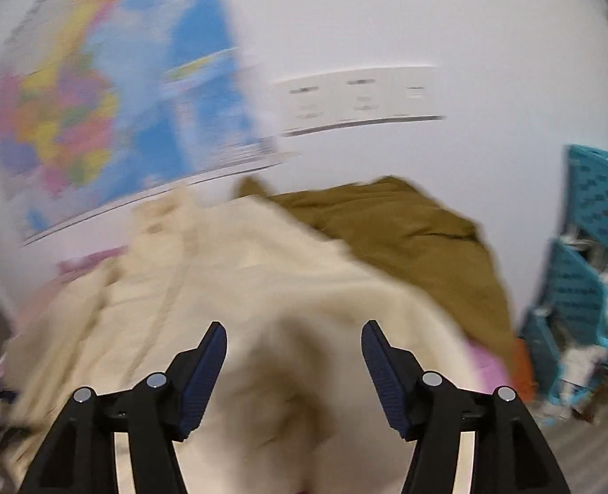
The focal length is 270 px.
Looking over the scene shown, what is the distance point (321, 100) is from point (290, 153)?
0.10 m

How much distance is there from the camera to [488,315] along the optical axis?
0.23m

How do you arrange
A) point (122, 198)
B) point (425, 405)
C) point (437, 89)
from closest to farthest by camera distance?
point (425, 405) → point (437, 89) → point (122, 198)

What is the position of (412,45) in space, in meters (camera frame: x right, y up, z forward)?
(0.174, 0.318, 0.316)

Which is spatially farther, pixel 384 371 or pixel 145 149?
pixel 145 149

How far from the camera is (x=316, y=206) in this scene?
355 millimetres

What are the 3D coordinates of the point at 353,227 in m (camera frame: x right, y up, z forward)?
(0.054, 0.021, 0.294)

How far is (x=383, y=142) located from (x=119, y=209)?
0.50m

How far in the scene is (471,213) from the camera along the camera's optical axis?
37.2 cm

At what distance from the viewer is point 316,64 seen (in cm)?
34.8

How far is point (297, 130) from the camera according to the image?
1.246ft

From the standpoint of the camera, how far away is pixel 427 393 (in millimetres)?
65

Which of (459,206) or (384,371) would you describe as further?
(459,206)

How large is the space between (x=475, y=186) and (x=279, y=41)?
37.9 cm

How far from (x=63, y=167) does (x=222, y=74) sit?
463mm

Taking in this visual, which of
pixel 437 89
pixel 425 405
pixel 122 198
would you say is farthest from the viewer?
pixel 122 198

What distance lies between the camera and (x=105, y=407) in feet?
0.18

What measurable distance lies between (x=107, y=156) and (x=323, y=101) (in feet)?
1.41

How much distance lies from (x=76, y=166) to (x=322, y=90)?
21.70 inches

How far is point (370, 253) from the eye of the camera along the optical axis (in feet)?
0.85

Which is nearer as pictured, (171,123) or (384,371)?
(384,371)

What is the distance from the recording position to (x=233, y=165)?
1.327ft

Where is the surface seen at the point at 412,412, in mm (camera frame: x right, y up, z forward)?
(32, -46, 62)
